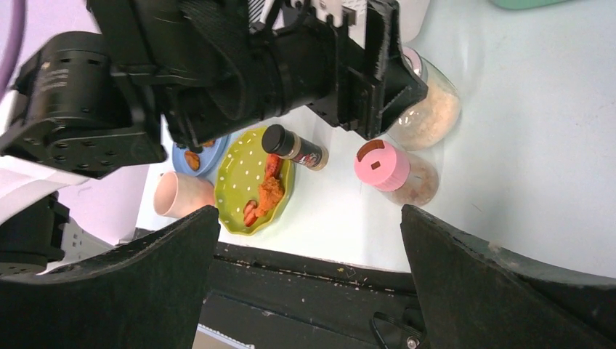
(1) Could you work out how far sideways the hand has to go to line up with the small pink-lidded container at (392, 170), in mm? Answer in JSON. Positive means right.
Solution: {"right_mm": 78}
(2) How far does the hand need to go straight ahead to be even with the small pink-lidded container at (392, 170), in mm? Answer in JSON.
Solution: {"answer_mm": 111}
